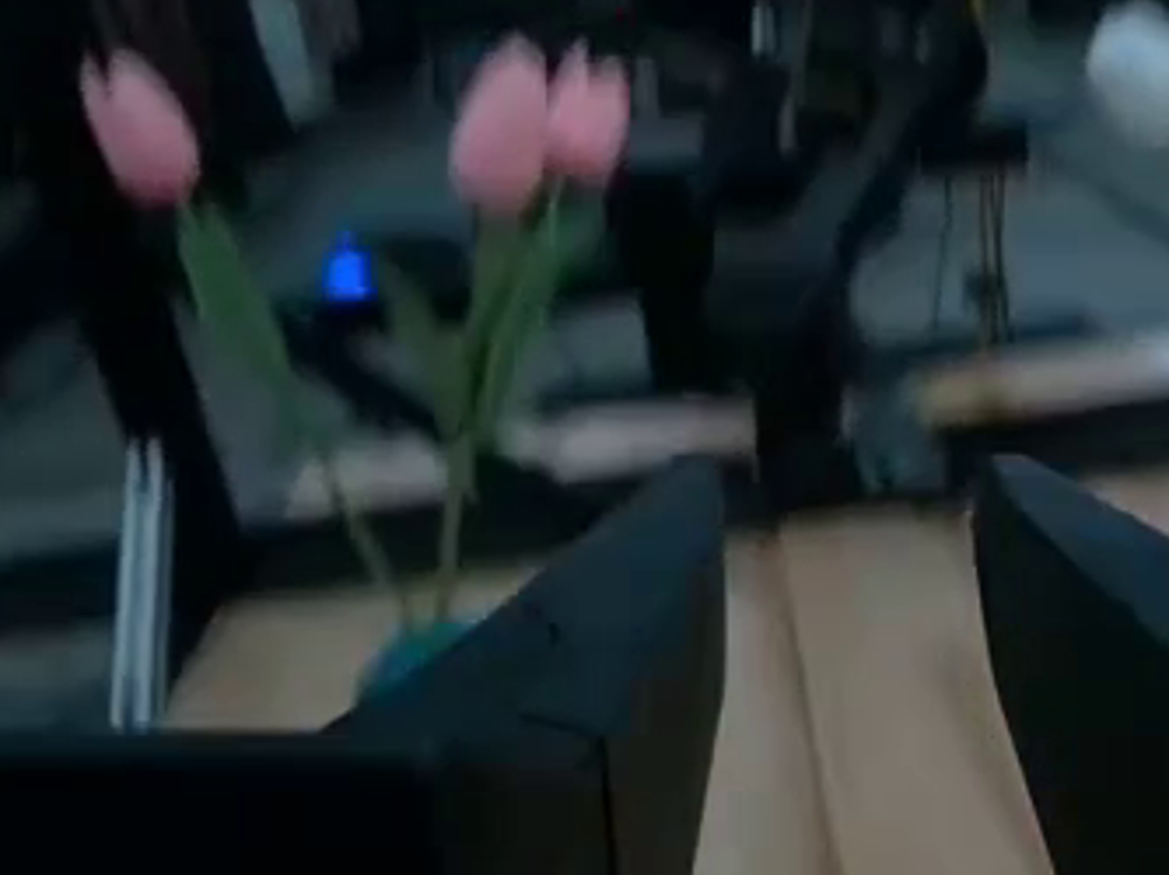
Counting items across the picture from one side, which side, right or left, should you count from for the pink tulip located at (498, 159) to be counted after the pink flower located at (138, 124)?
left
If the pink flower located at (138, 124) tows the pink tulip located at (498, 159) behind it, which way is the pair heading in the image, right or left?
left
